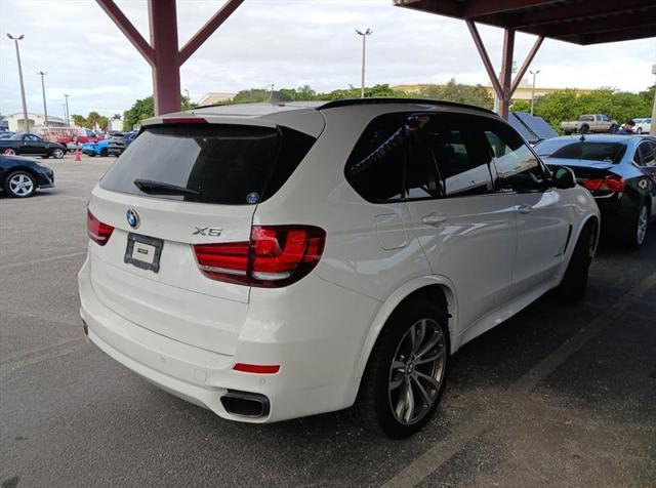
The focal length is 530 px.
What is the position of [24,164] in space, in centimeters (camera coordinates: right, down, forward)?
(-711, -186, 1238)

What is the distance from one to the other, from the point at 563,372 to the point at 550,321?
3.41ft

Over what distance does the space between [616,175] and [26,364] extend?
21.9 ft

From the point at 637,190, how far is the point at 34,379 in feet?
23.1

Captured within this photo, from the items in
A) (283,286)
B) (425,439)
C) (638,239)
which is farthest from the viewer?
(638,239)

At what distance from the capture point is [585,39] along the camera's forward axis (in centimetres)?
1992

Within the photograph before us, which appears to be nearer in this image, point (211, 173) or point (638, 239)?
point (211, 173)

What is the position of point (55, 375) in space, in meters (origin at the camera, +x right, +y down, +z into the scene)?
(-1.81, 0.88, 3.52)

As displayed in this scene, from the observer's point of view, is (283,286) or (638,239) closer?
(283,286)

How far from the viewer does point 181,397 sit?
239cm

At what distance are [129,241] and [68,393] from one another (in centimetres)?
132

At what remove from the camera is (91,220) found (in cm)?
297

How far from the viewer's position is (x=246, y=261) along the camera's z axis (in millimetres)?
2152

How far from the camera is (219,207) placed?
2.22 m

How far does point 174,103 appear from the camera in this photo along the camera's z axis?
8266 mm

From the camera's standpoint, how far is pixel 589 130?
128 feet

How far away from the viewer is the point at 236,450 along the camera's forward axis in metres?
2.72

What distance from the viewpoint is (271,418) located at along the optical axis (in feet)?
7.39

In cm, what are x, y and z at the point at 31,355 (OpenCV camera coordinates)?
(-214, 80, 382)

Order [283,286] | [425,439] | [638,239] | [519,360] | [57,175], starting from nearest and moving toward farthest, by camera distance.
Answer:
[283,286] < [425,439] < [519,360] < [638,239] < [57,175]

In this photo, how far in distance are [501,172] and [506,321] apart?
1588 mm

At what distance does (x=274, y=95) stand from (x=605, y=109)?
2205 inches

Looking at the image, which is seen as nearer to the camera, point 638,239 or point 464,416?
point 464,416
